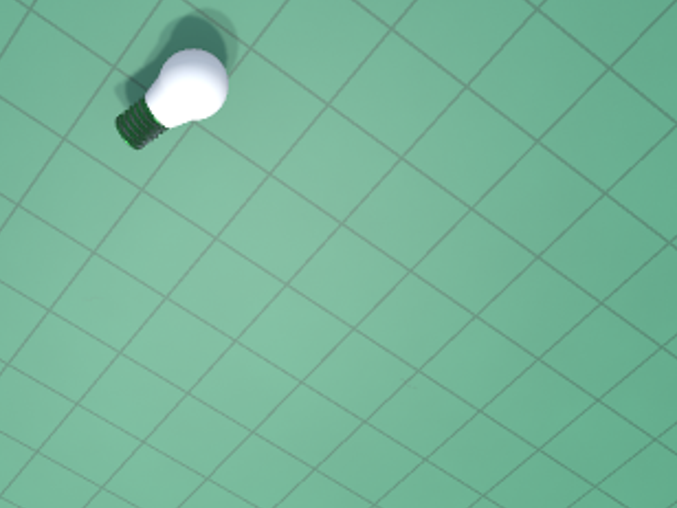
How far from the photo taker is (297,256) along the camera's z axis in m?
0.316

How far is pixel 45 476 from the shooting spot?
35.8cm

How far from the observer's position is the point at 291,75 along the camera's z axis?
28.6 centimetres

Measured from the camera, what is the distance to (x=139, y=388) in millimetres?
340

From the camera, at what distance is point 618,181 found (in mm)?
308

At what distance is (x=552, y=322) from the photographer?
33.3 centimetres

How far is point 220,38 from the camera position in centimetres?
27.9

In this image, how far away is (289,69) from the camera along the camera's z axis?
0.284m
